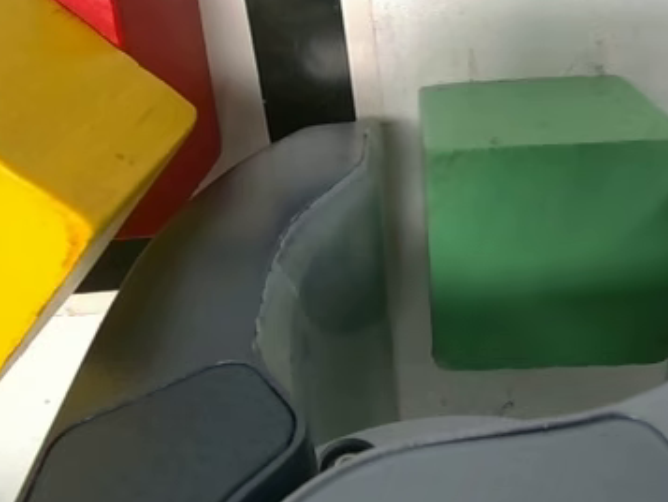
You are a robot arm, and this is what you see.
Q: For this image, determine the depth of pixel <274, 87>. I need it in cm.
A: 14.6 centimetres
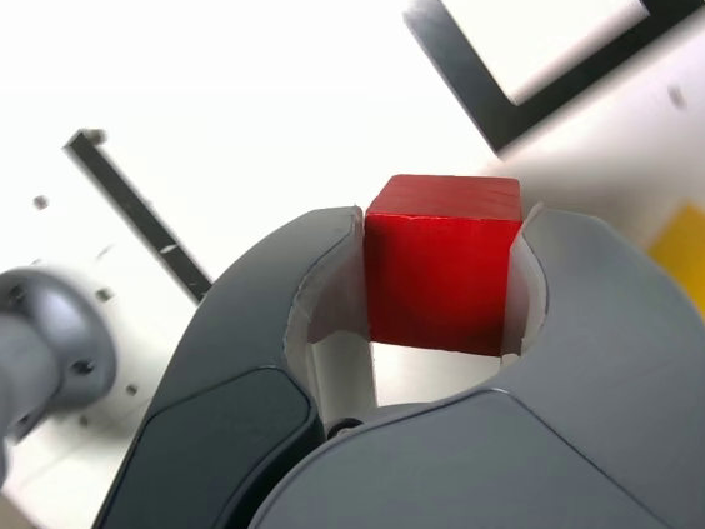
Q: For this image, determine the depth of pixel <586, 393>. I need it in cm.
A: 6.2 centimetres
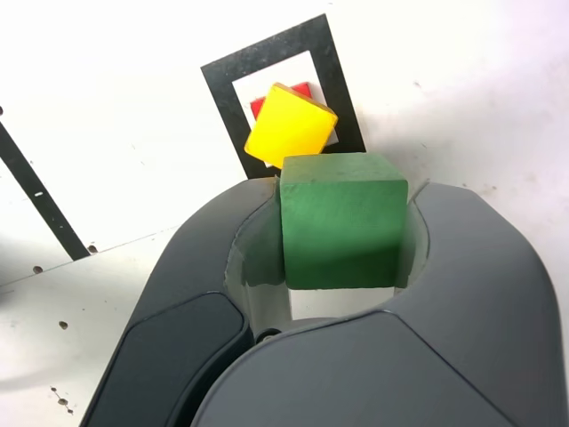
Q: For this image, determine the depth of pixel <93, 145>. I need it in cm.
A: 28.5 centimetres
